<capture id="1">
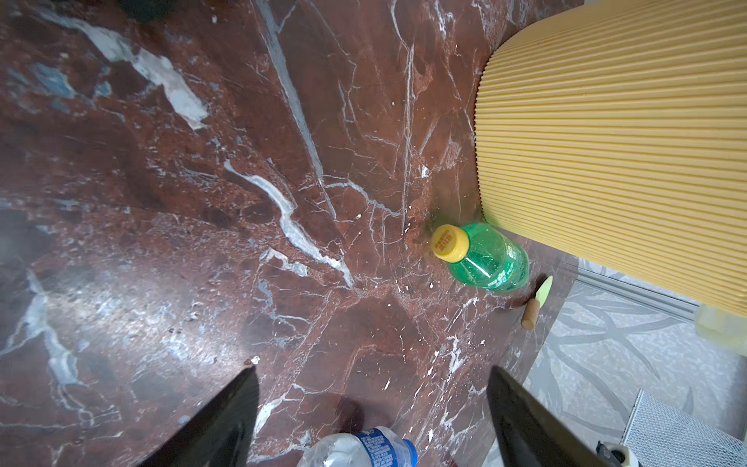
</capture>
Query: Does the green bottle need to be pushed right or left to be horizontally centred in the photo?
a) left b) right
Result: a
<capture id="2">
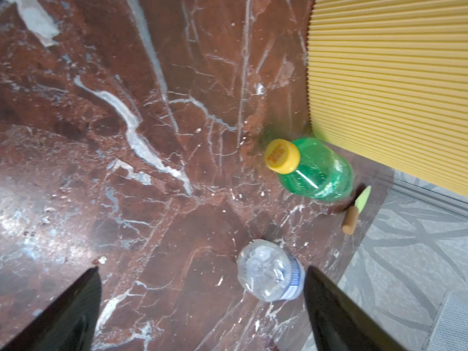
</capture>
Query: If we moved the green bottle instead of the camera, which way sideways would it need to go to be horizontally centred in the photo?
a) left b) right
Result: a
